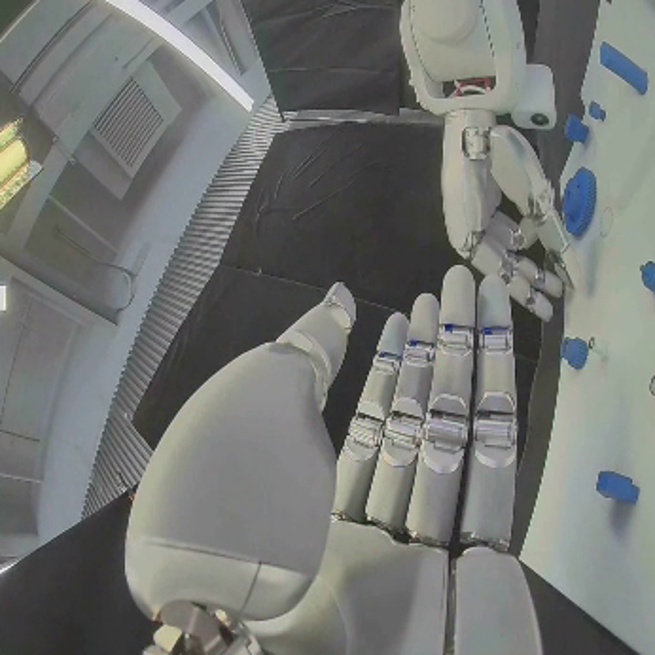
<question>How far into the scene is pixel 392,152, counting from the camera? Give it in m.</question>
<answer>It's about 1.050 m away.</answer>
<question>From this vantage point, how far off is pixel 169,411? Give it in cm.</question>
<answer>94.9 cm.</answer>
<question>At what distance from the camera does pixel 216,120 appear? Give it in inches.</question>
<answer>Roughly 71.0 in.</answer>
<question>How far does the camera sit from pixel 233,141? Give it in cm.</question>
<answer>Around 176.2 cm.</answer>
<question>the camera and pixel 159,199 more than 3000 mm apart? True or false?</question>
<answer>false</answer>
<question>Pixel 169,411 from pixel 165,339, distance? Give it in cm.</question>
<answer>Close to 37.6 cm.</answer>
